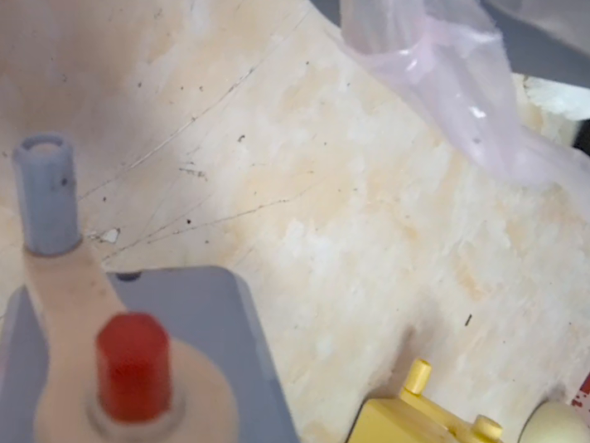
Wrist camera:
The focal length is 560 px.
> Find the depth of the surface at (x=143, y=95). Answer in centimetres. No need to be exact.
21 cm
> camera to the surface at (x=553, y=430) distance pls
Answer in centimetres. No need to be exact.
63 cm
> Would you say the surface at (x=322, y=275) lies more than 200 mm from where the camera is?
Yes
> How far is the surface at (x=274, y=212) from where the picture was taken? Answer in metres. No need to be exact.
0.28 m
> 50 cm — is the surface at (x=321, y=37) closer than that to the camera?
Yes
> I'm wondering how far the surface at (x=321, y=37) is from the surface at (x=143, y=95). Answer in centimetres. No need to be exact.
10 cm
